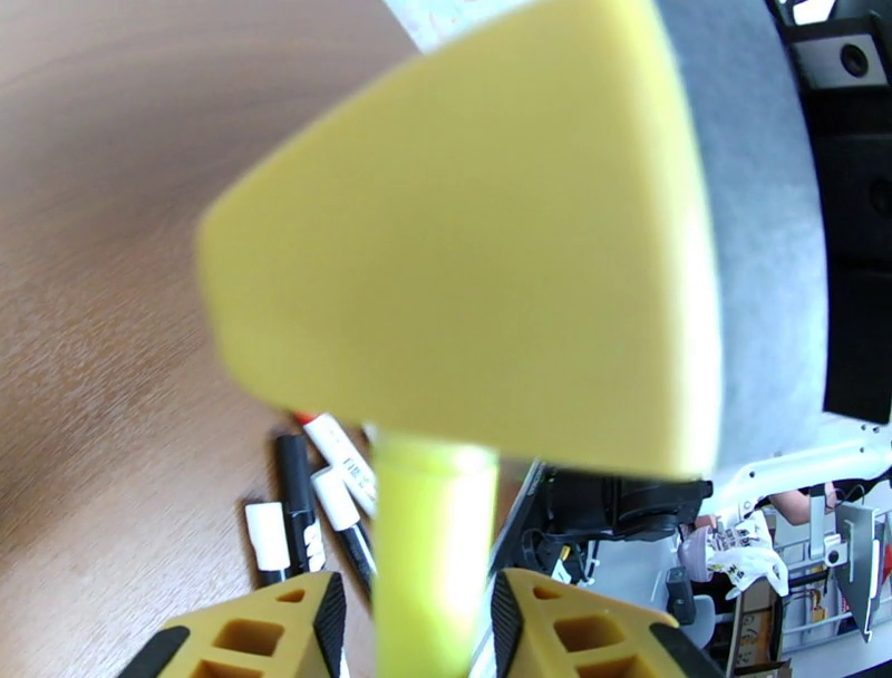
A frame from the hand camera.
Operator: Straight-line distance from the fingertips of the gripper to the black pen at (301, 523): at most 6 centimeters?
(A) Yes
(B) No
Robot: (B) No
Operator: gripper too close to the marker at (332, 495). which way should it move sideways, left or right?
(A) right
(B) left
Robot: (A) right
Operator: Would advancing the gripper 4.6 centimeters along its pointing direction leave the fingertips short of the point level with the marker at (332, 495)?
(A) Yes
(B) No
Robot: (A) Yes
